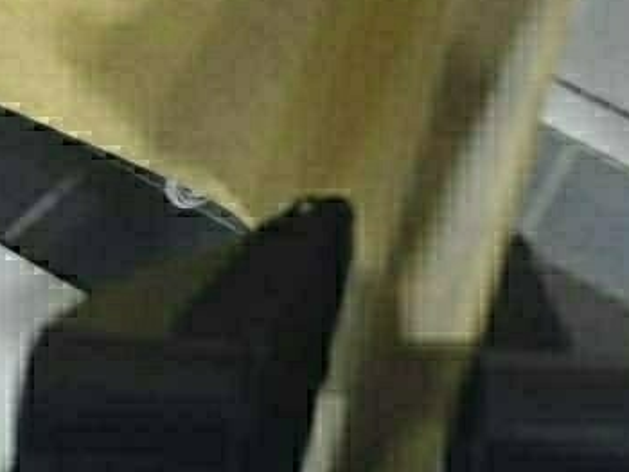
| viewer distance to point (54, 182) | 42.1 inches |
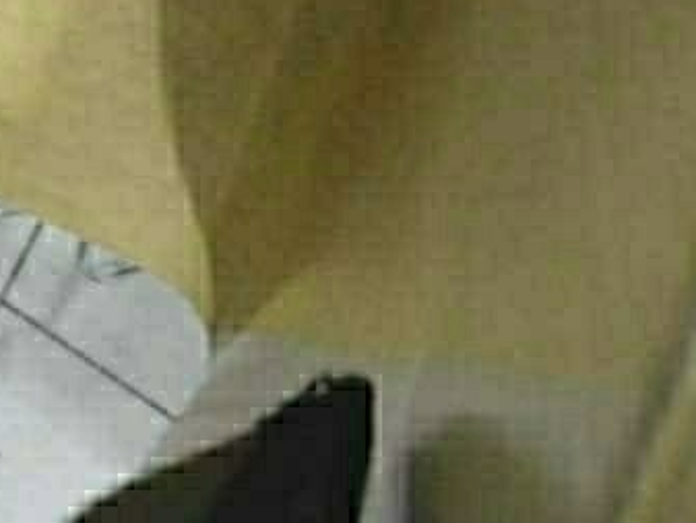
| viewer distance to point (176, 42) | 30.2 inches |
